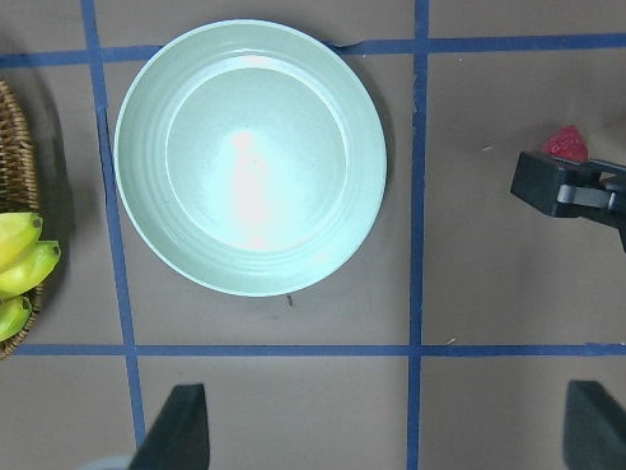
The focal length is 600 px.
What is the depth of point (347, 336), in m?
0.487
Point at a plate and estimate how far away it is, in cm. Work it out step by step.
Location: (251, 145)
Endpoints: (250, 21), (250, 294)
Size in the image = 294 - 21 = 273 px
True size ~ 19.6 cm
Distance = focal length * true size / size in the image = 600 * 19.6 / 273 = 43.1 cm
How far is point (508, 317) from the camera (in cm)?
47.6
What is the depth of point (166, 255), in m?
0.447
